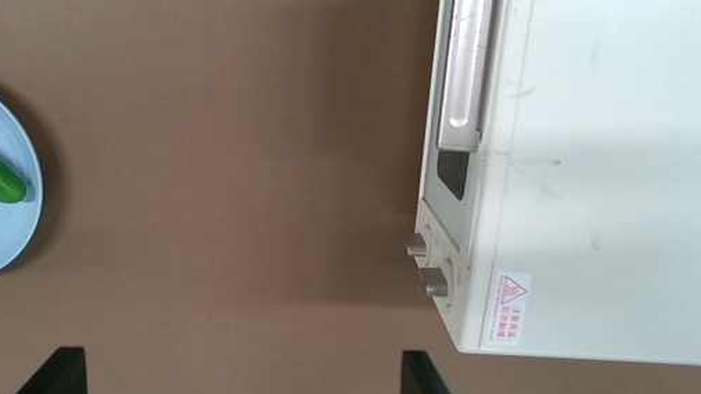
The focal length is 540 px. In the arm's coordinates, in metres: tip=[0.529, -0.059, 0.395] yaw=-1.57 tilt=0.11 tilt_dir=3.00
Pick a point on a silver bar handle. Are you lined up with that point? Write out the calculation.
Silver bar handle: at (470, 40)
Spot straight below the gripper: (285, 127)
Gap right in the image ~ 0.121 m
Gap up in the image ~ 0.085 m
Image right, in the arm's axes = (cos(yaw), sin(yaw)) = (cos(-1.57), sin(-1.57)) = (0.001, -1.000)
Image up, in the arm's axes = (-sin(yaw), cos(yaw)) = (1.000, 0.001)
Move = gap right * image right + gap up * image up = 0.121 * (0.001, -1.000) + 0.085 * (1.000, 0.001) = (0.085, -0.121) m
Target = tip + move = (0.529, -0.059) + (0.085, -0.121) = (0.614, -0.180) m
Length of the move = sqrt(0.085**2 + (-0.121)**2) = 0.148 m
Lined up (within 0.02 m)? 0.148 >= 0.02, so no
